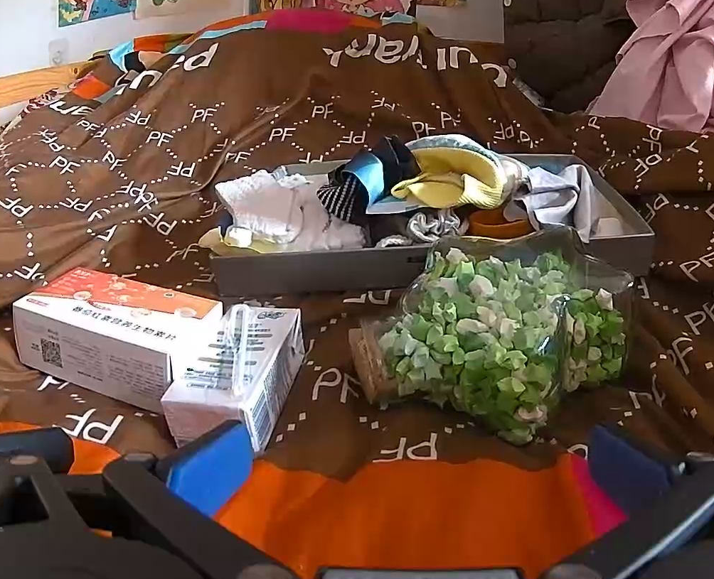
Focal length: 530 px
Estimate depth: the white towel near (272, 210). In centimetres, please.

43.7 centimetres.

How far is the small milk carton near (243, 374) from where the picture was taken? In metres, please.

0.288 metres.

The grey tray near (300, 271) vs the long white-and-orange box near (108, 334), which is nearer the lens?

The long white-and-orange box.

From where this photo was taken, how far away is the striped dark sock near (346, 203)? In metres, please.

0.415 metres.

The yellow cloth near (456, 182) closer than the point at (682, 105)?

Yes.

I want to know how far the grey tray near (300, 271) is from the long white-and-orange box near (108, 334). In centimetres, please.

16.3 centimetres.

